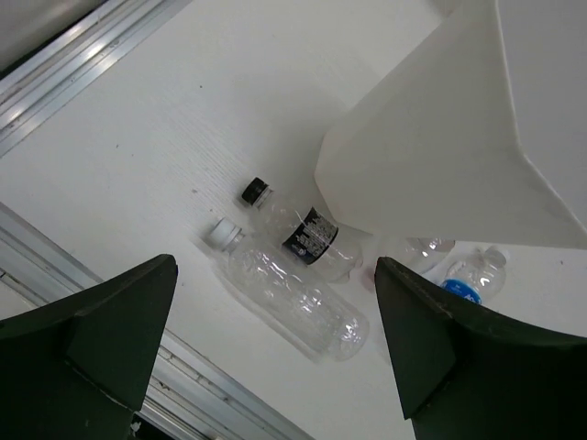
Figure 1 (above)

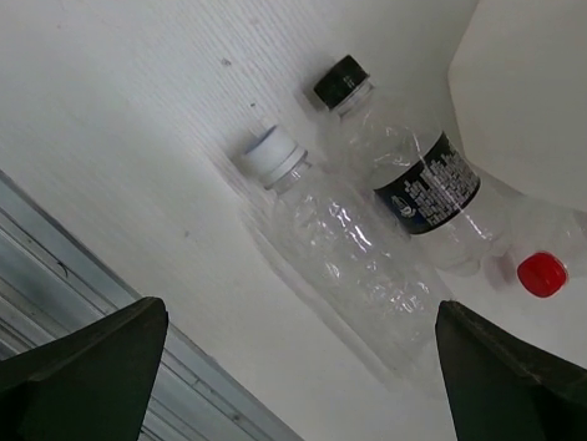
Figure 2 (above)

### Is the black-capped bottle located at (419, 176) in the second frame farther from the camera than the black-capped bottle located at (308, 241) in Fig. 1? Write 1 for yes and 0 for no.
0

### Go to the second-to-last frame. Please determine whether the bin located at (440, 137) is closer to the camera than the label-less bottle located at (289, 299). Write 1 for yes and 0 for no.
1

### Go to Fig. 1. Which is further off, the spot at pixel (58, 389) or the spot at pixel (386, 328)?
spot at pixel (386, 328)

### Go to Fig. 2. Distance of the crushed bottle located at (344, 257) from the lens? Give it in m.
0.337

